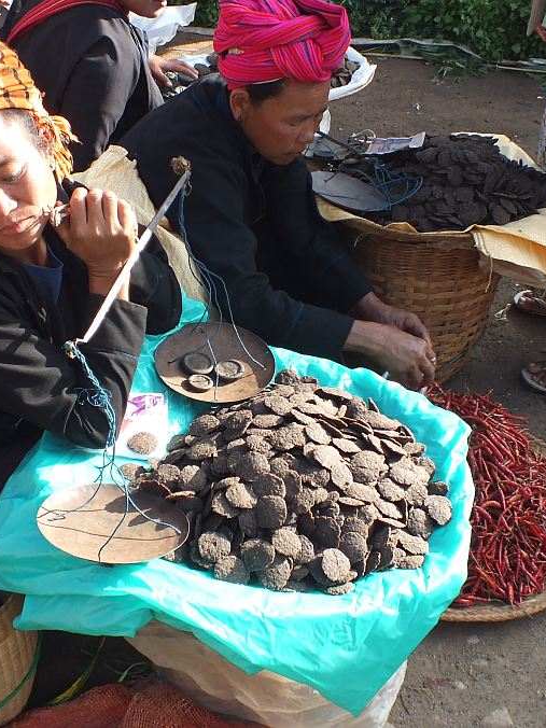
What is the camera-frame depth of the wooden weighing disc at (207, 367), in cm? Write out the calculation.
Edge pixels: (153, 362), (275, 362)
Real size across the line of sight ≈ 31.0 cm
Apparent size = 275 - 153 = 122 px
Focal length ≈ 910 px
Depth = focal length × real size / apparent size = 910 × 31.0 / 122 = 231.2 cm
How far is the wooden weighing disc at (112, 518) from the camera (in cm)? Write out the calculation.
Edge pixels: (36, 523), (189, 524)
Real size across the line of sight ≈ 30.7 cm
Apparent size = √((189 - 36)² + (524 - 523)²) = 153 px
Depth = focal length × real size / apparent size = 910 × 30.7 / 153 = 182.6 cm
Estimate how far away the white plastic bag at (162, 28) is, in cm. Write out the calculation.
Edge pixels: (144, 36), (196, 3)
Real size across the line of sight ≈ 30.3 cm
Apparent size = √((196 - 144)² + (36 - 3)²) = 62 px
Depth = focal length × real size / apparent size = 910 × 30.3 / 62 = 444.7 cm
